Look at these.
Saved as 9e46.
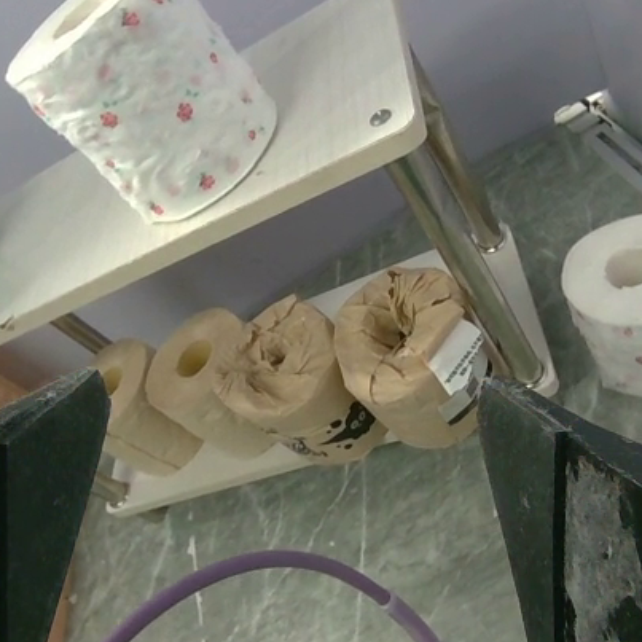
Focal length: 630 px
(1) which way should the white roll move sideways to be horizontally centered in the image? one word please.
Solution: right
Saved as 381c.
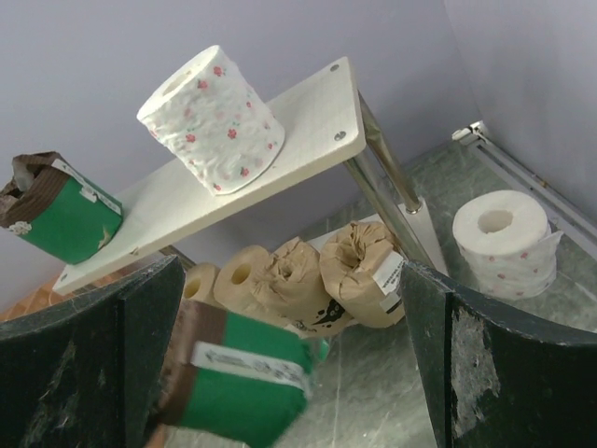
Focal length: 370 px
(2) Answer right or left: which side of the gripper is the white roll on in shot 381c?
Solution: right
